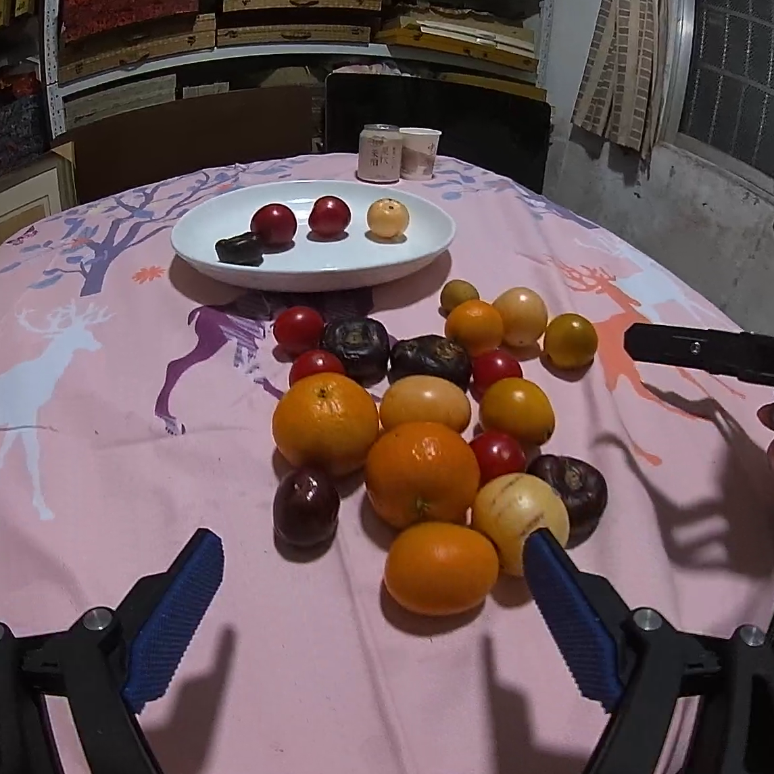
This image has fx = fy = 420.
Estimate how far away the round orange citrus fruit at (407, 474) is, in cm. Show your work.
True span: about 4.4 cm
Endpoints: (365, 478), (479, 469)
Span in pixels = sqrt((479 - 365)^2 + (478 - 469)^2) = 114 px
Distance = focal length * true span / span in pixels = 420 * 4.4 / 114 = 16.2 cm
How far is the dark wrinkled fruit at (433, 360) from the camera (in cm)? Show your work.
True span: about 4.5 cm
Endpoints: (390, 356), (471, 364)
Span in pixels = sqrt((471 - 390)^2 + (364 - 356)^2) = 81 px
Distance = focal length * true span / span in pixels = 420 * 4.5 / 81 = 23.3 cm
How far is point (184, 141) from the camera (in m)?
1.026
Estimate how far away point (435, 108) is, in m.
1.177
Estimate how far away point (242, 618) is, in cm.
14.0
